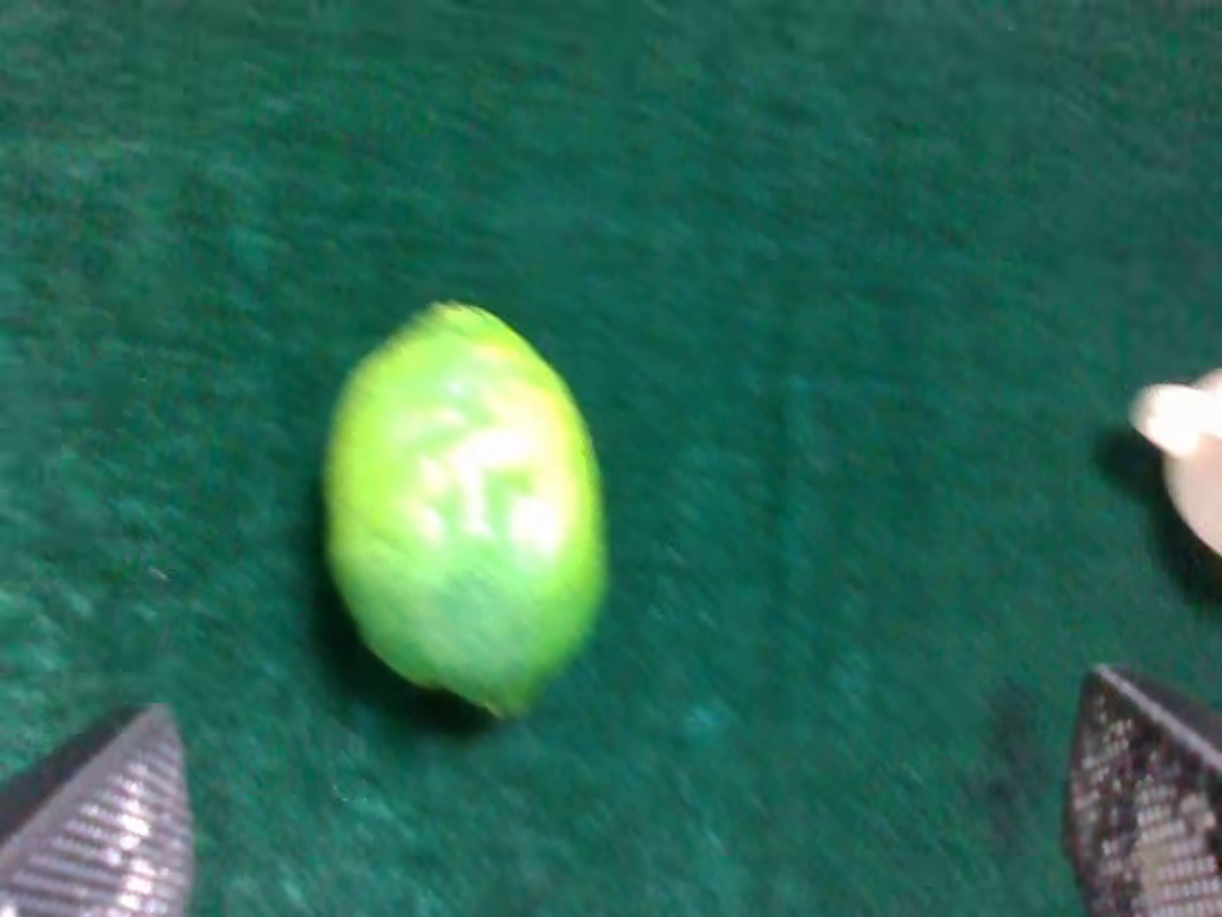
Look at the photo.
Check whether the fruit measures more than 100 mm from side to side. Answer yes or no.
no
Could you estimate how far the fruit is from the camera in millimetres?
228 mm
